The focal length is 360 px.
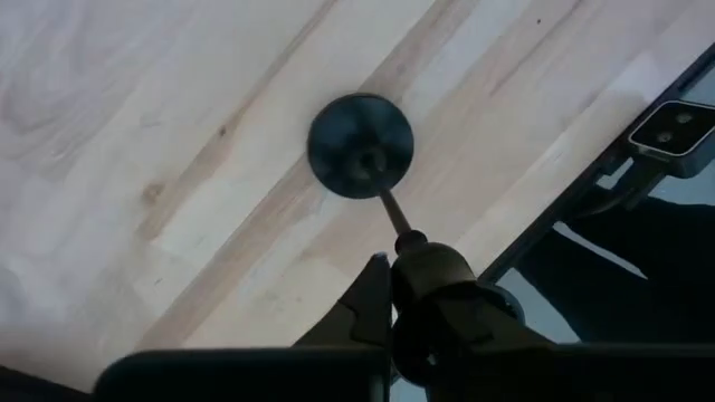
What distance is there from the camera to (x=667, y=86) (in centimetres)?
27.5

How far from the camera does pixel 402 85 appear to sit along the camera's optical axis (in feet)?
0.737

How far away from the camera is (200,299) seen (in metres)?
0.246

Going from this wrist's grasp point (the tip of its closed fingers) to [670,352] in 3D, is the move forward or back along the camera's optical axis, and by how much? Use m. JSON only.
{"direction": "back", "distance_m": 0.075}

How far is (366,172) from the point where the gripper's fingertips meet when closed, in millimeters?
124

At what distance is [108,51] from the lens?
7.15 inches

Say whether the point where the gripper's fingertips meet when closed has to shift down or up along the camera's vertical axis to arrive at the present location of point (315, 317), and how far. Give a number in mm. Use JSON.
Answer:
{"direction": "down", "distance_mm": 67}

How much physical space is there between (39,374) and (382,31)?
0.312 meters

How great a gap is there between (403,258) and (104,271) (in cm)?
21.2

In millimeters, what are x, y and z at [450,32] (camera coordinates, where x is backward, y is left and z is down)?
(-220, -55, -105)

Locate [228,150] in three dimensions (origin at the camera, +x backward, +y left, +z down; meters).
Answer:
(-0.214, 0.078, -0.032)

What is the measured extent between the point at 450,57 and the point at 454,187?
0.088m

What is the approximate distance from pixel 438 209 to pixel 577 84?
0.132m

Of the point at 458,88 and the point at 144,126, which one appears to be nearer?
the point at 144,126

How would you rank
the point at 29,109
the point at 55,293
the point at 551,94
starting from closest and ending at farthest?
the point at 29,109 < the point at 55,293 < the point at 551,94

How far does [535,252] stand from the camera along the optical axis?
0.309 meters

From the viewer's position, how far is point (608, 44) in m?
0.249

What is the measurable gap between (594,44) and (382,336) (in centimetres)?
27.7

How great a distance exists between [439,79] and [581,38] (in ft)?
0.346

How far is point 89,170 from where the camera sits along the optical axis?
0.656ft

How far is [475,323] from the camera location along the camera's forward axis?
2.54 inches

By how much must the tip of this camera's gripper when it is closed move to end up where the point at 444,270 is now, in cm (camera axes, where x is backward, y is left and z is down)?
(1.9, -1.1, -0.3)

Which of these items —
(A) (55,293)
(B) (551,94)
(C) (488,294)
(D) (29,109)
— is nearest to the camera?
(C) (488,294)

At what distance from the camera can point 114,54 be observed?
18.3 centimetres

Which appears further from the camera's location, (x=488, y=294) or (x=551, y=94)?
(x=551, y=94)

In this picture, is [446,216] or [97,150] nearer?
[97,150]

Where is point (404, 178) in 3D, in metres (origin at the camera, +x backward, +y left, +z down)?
(-0.250, -0.031, -0.018)
